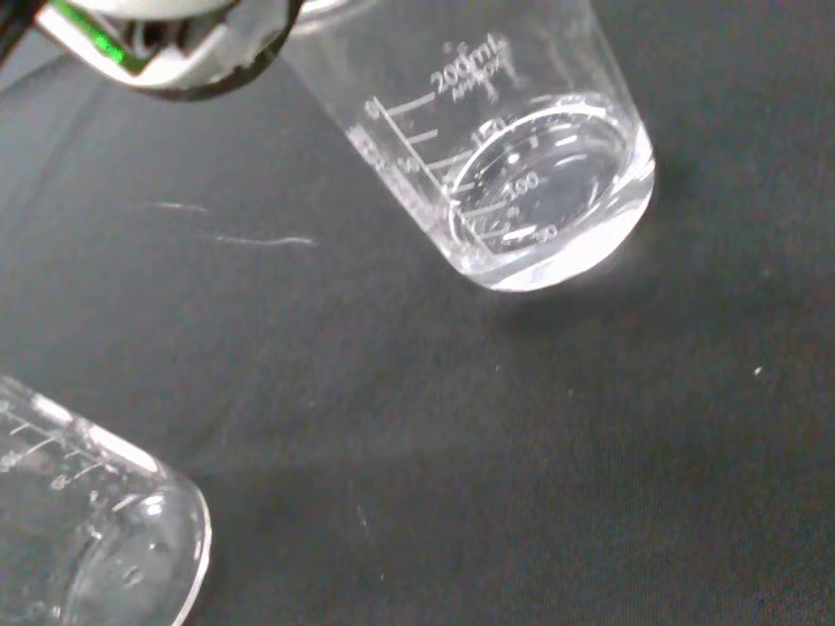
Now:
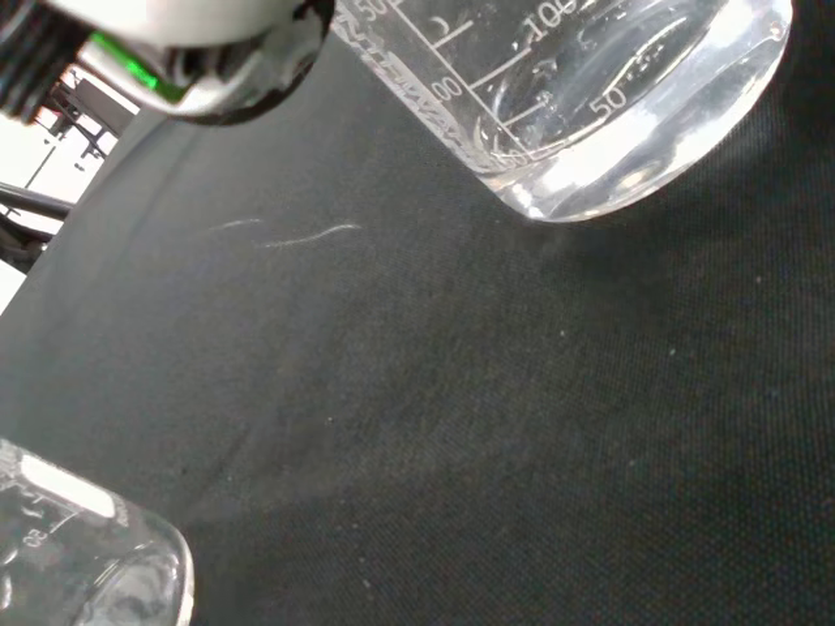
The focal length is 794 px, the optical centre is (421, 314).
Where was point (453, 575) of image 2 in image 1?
[429, 521]
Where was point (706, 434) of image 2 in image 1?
[589, 447]
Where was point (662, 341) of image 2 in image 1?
[564, 385]
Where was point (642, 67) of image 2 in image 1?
[563, 207]
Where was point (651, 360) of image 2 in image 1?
[557, 397]
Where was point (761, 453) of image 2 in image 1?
[619, 461]
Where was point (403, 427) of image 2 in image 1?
[380, 418]
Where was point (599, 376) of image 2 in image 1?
[523, 402]
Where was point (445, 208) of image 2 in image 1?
[397, 248]
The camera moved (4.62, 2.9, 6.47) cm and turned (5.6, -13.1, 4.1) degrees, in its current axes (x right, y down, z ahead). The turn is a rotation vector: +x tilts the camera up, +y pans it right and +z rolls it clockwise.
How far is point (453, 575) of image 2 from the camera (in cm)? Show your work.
Same point in image 1: (429, 521)
Lens distortion: small
With the camera's turn undone = (429, 521) rotated by (-5.6, 13.1, -4.1) degrees = (636, 607)
Parallax in x = 636 - 453 = 183 px
Pixels from centre = 636 - 421 = 215 px
Depth = (focal length × move right - pixels from centre × move ahead) / parallax = (794 × 4.62 - 215 × 6.47) / 183 = (3668.28 - 1391.05) / 183 = 2277.23 / 183 = 12.4 cm
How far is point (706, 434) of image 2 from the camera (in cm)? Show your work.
Same point in image 1: (589, 447)
Lens distortion: small
With the camera's turn undone = (589, 447) rotated by (-5.6, 13.1, -4.1) degrees = (812, 522)
Parallax in x = 812 - 706 = 106 px
Pixels from centre = 812 - 421 = 391 px
Depth = (focal length × move right - pixels from centre × move ahead) / parallax = (794 × 4.62 - 391 × 6.47) / 106 = (3668.28 - 2529.77) / 106 = 1138.51 / 106 = 10.7 cm
